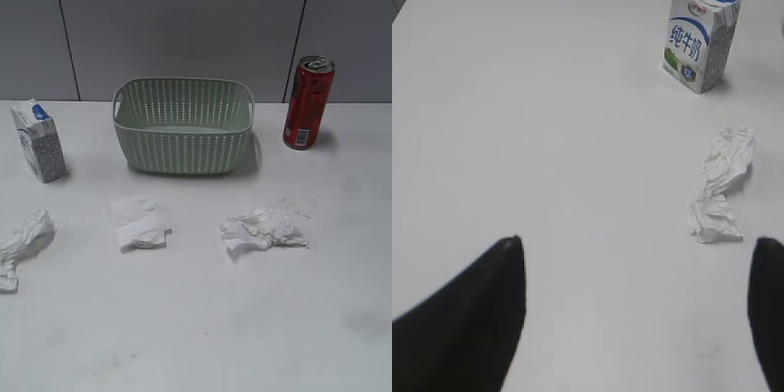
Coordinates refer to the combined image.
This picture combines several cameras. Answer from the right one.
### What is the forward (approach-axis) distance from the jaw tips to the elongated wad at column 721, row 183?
283 millimetres.

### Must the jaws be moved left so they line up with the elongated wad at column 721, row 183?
No.

